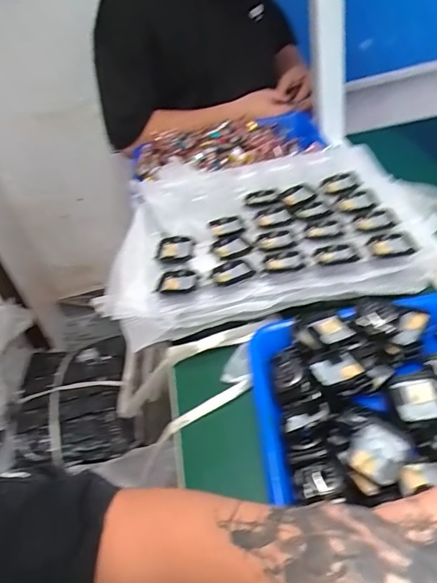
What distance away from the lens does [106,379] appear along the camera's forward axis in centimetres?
114.9

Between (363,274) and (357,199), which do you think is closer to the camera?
(363,274)

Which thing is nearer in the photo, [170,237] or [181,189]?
[170,237]

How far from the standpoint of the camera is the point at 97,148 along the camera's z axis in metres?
1.308

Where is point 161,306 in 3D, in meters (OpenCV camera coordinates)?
(-0.061, 0.016, 0.495)

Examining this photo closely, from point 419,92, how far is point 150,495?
154.2cm

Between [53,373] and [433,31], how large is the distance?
1.339m

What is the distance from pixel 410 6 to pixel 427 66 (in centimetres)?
31.5

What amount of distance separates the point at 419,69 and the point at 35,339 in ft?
4.538

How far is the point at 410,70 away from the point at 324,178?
0.997m

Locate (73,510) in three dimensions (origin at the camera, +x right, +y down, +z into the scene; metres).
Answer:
(-0.102, 0.154, 0.325)

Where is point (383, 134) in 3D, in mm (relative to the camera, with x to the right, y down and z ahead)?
(310, -295, 872)

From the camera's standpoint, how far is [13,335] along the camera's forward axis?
4.024 ft

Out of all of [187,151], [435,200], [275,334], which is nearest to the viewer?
[275,334]

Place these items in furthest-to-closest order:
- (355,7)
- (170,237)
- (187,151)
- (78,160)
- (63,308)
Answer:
(63,308) → (78,160) → (355,7) → (187,151) → (170,237)

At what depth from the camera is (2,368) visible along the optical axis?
1.142 m

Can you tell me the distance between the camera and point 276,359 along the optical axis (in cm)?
45.6

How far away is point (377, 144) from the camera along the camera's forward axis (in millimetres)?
881

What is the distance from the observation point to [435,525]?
238mm

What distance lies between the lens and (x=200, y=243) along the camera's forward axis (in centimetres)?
54.9

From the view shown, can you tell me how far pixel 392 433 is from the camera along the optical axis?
35.7 cm

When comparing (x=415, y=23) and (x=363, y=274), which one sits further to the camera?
(x=415, y=23)

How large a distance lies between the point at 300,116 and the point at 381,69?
0.593 m
